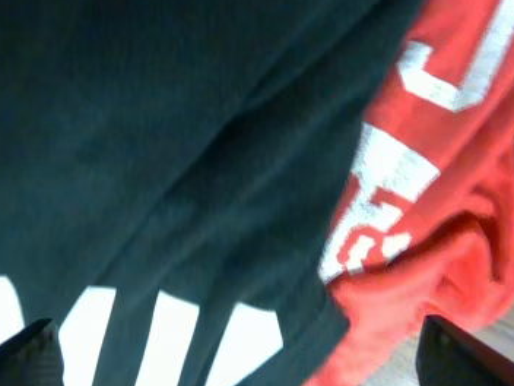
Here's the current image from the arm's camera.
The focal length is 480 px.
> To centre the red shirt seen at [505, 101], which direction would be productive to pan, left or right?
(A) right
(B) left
A
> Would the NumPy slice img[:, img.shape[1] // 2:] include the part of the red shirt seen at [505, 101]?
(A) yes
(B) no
A
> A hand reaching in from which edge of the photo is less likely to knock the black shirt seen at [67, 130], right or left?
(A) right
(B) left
A
